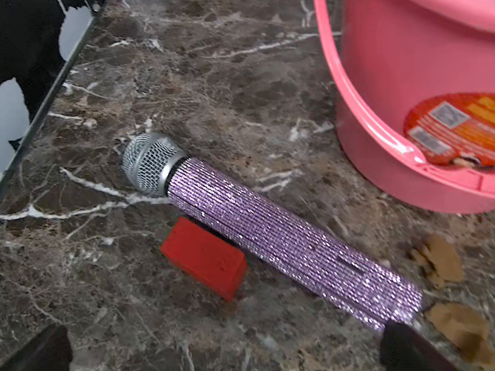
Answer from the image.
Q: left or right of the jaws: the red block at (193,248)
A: Left
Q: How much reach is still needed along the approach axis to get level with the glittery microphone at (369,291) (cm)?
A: About 8.1 centimetres
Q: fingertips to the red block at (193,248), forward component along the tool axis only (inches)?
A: About 4.7 inches
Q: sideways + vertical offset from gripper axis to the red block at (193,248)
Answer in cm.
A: 1.8 centimetres to the left and 7.7 centimetres down
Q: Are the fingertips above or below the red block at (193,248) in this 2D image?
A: Below
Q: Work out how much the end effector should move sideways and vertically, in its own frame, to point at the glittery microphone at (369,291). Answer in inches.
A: 3.6 inches to the right and 2.9 inches down
